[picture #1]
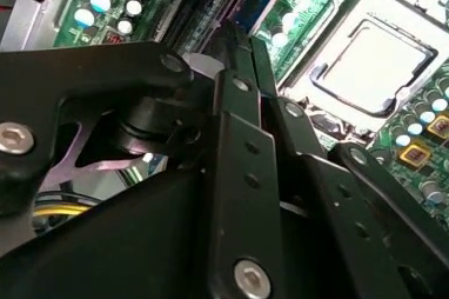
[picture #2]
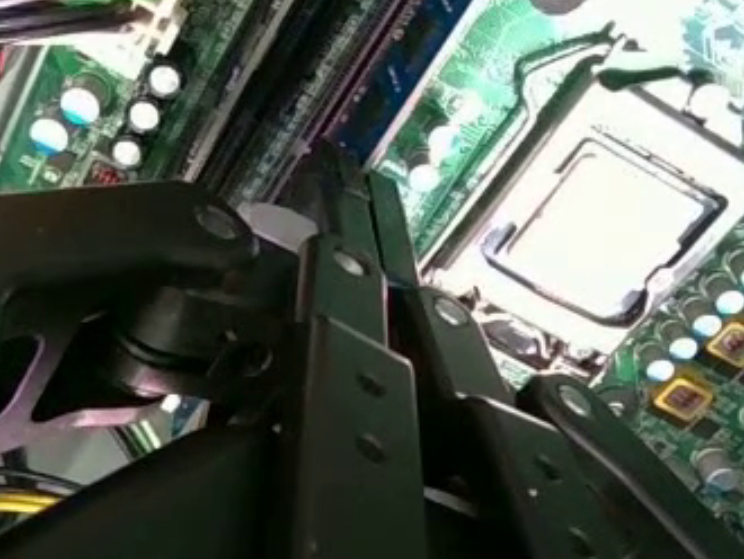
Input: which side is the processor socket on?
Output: Right.
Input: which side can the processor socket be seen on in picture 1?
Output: Right.
